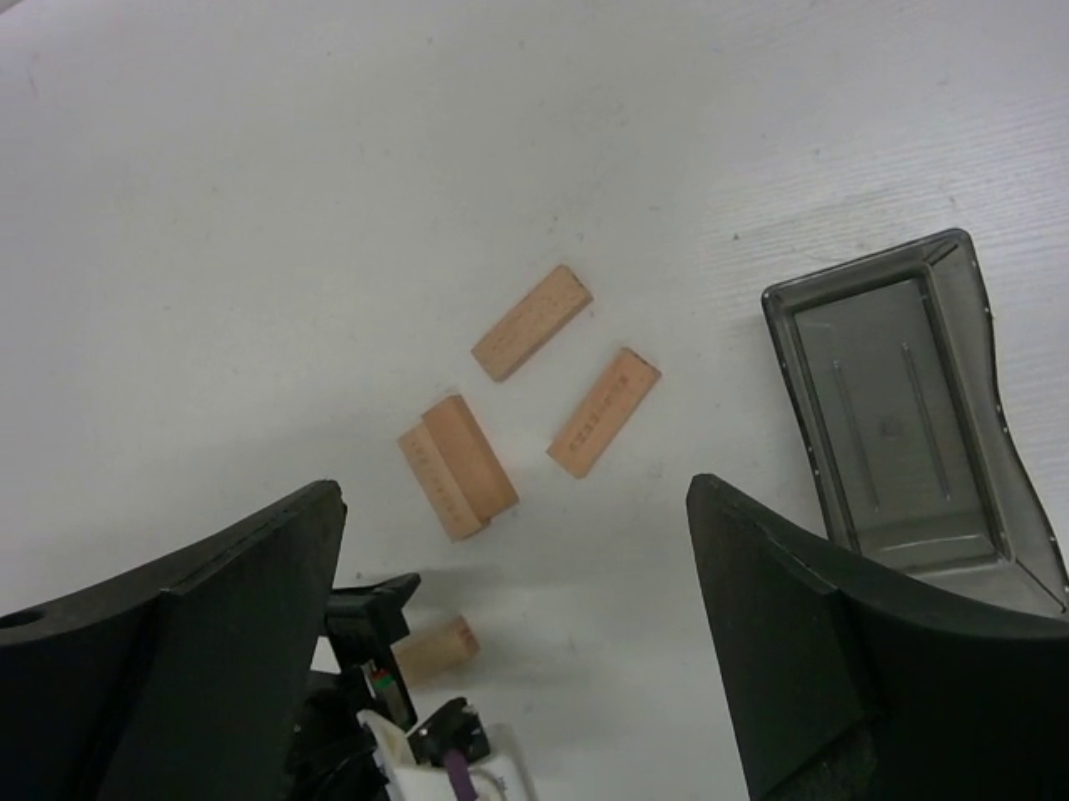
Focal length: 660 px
Input: Where should a text box go to avoid covering the grey translucent bin at x=886, y=334, right or left?
Output: left
Input: If the camera pans right, will the grey translucent bin at x=886, y=334 drift toward the middle of the frame?
Output: yes
